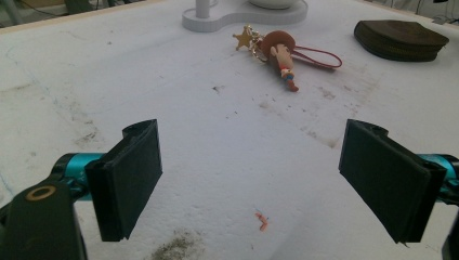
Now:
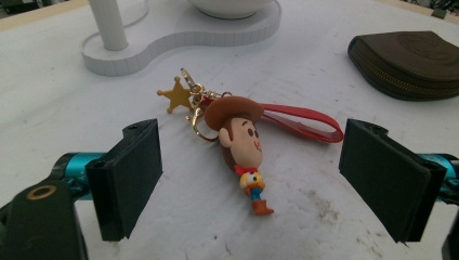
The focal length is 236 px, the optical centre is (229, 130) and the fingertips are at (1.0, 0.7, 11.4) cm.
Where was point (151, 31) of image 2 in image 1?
[222, 11]
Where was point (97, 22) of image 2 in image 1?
[195, 0]
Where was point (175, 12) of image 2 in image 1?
[236, 3]
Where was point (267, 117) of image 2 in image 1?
[296, 53]
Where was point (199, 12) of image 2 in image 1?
[251, 4]
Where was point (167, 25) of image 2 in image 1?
[231, 9]
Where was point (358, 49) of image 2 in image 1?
[361, 28]
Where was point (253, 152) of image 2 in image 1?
[289, 60]
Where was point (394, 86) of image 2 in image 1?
[383, 49]
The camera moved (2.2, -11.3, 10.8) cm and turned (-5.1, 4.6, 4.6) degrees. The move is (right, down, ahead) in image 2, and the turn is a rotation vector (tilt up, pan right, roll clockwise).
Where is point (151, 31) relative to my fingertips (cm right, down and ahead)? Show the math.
In image 1: (222, 11)
Lens distortion: small
With the camera's turn undone = (222, 11) rotated by (5.1, -4.6, -4.6) degrees = (191, -16)
Shift in y = -16 - 31 = -47 px
Pixels from centre = -16 - 130 = -146 px
Depth = (focal length · move down - pixels from centre · move ahead) / shift = (236 · (-11.3) - (-146) · 10.8) / (-47) = (-2666.8 - (-1576.8)) / (-47) = -1090 / (-47) = 23.2 cm
Right of the camera = (x - centre x) · depth / focal length = (151 - 229) · 23.2 / 236 = -7.7 cm
Down from the camera = (y - centre y) · depth / focal length = (31 - 130) · 23.2 / 236 = -9.7 cm
Offset = (right, down, depth) - fingertips = (-7.7, -9.7, 23.2) - (1.0, 0.7, 11.4) = (-8.7, -10.4, 11.8) cm
Would closing now pinch that exact spot? no
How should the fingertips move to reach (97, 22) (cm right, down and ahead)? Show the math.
In image 1: (195, 0)
Lens distortion: small
With the camera's turn undone = (195, 0) rotated by (5.1, -4.6, -4.6) degrees = (161, -27)
Shift in x = 161 - 97 = 64 px
Pixels from centre = 161 - 229 = -68 px
Depth = (focal length · move right - pixels from centre · move ahead) / shift = (236 · 2.2 - (-68) · 10.8) / 64 = (519.2 - (-734.4)) / 64 = 1253.6 / 64 = 19.6 cm
Right of the camera = (x - centre x) · depth / focal length = (97 - 229) · 19.6 / 236 = -11.0 cm
Down from the camera = (y - centre y) · depth / focal length = (22 - 130) · 19.6 / 236 = -9.0 cm
Offset = (right, down, depth) - fingertips = (-11.0, -9.0, 19.6) - (1.0, 0.7, 11.4) = (-12.0, -9.7, 8.2) cm
Would closing now pinch that exact spot? no
